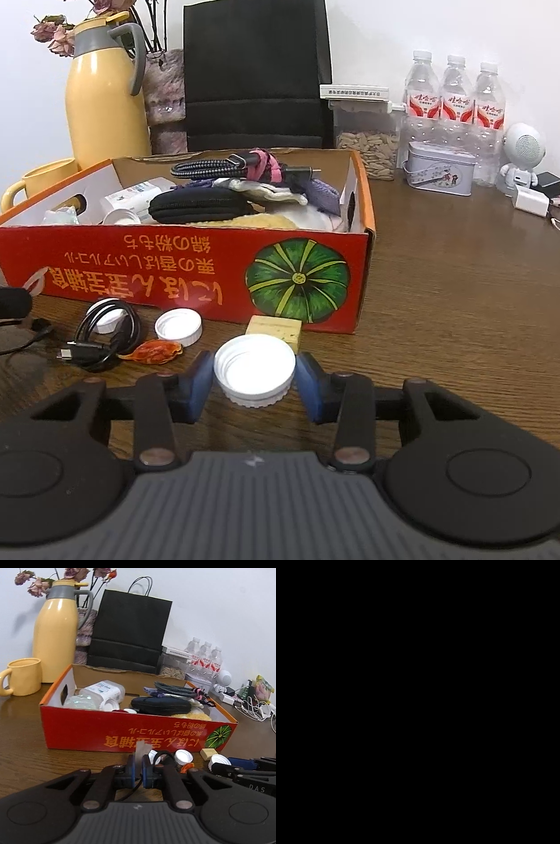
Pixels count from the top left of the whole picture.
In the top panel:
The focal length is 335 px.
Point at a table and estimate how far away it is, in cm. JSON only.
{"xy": [457, 300], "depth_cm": 22.1}
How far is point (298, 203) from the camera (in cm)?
23.7
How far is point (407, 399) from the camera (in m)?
0.080
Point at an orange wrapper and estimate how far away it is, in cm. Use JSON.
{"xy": [156, 350], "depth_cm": 18.8}
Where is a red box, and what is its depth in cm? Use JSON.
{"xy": [177, 264], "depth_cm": 19.9}
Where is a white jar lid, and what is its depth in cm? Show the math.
Pixel: (254, 372)
Edges: (254, 334), (254, 408)
Size in pixels = 408 - 334 = 74 px
Actual size ~ 3.5 cm
Depth = focal length * actual size / size in pixels = 335 * 3.5 / 74 = 15.8 cm
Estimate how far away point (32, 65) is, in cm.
73.2
